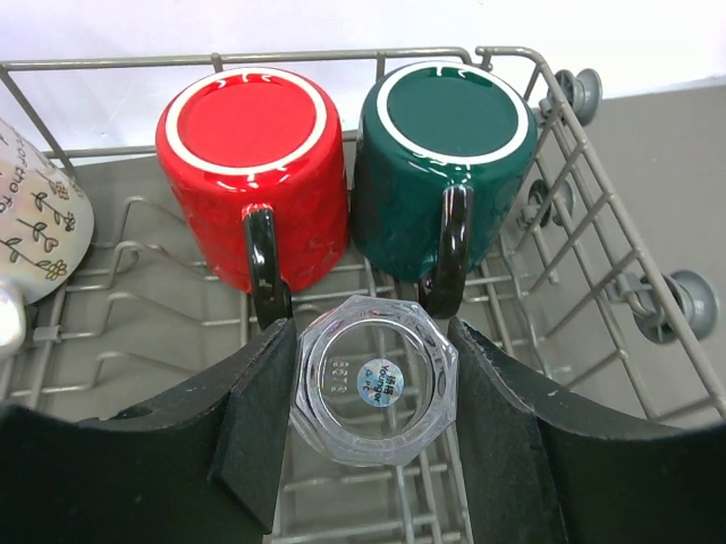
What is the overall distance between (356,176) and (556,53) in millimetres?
228

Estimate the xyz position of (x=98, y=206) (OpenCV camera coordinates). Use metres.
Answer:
(-0.171, -0.042, 0.278)

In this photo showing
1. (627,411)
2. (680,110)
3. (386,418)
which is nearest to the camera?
(386,418)

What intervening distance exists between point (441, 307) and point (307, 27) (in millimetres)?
200

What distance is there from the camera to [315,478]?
0.676ft

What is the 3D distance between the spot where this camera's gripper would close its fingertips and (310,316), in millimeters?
102

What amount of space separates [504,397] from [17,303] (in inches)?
9.20

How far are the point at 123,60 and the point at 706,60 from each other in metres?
0.460

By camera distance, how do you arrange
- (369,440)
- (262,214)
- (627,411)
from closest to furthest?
(369,440), (262,214), (627,411)

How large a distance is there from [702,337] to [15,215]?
0.296m

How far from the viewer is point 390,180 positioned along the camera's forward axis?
0.198 m

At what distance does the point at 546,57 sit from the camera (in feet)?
1.129

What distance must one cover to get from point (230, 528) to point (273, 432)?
32 mm

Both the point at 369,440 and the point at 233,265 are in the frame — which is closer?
the point at 369,440

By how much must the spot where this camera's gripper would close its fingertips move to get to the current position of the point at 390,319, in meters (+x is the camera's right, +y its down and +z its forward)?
(0.007, -0.003, 0.003)

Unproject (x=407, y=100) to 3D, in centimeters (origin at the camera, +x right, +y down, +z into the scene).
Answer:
(1.8, -7.9, 20.2)

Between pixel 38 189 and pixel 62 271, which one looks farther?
pixel 62 271

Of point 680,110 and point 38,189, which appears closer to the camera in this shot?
point 38,189

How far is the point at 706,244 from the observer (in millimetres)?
291

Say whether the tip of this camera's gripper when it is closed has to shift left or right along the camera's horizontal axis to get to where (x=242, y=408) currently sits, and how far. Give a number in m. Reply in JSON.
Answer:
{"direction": "left", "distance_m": 0.026}

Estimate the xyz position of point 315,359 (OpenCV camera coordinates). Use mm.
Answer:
(-18, 29, 148)

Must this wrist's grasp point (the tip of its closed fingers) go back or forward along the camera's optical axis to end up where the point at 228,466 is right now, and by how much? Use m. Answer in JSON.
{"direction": "back", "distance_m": 0.069}

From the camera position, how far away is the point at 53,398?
0.713 feet

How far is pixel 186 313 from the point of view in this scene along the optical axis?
0.803ft

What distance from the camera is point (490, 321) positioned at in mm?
252

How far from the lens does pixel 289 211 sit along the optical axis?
7.60 inches

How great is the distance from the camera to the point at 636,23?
13.28 inches
